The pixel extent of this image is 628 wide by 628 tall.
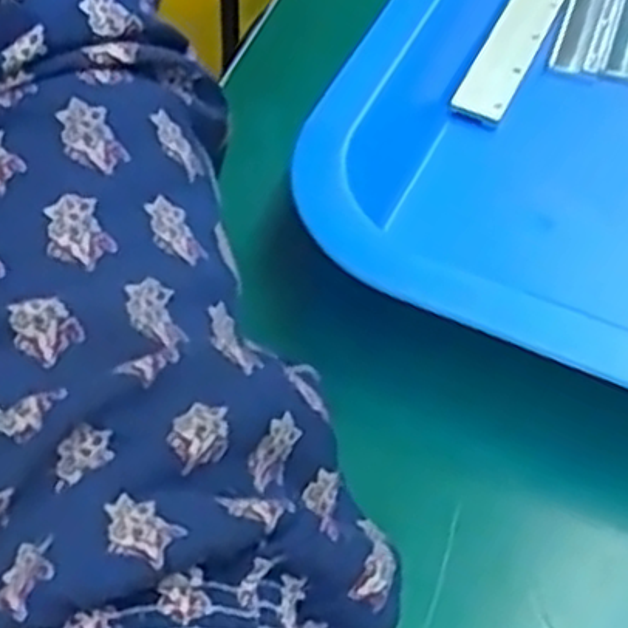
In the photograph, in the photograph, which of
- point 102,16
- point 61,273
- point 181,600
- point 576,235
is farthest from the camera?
point 576,235

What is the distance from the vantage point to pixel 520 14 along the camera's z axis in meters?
0.360

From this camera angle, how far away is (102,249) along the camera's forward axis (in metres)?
0.231

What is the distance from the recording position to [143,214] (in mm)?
241

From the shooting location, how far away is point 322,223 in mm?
272

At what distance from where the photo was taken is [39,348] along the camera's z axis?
21.4 centimetres

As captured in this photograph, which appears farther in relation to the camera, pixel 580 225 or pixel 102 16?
pixel 580 225

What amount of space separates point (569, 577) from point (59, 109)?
0.527 ft

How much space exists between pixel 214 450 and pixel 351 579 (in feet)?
0.117

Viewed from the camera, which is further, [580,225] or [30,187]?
[580,225]

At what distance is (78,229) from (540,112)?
0.172 meters

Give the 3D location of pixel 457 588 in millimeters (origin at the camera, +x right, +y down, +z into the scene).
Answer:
(34, 64, 251)

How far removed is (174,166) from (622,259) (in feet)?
0.449

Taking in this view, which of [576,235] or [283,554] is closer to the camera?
[283,554]

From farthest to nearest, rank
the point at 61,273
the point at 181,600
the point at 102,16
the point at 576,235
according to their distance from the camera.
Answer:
the point at 576,235, the point at 102,16, the point at 61,273, the point at 181,600

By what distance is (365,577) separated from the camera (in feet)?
0.685

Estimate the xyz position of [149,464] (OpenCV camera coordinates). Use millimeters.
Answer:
(-30, 27, 196)

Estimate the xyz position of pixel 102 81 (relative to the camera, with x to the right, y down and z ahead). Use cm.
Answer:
(-4.9, -5.4, 25.5)

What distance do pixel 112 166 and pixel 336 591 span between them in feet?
0.347

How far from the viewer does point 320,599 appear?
0.207 meters

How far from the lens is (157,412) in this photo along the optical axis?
20.2 cm

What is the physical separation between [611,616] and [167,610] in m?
0.115

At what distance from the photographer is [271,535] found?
0.194 meters
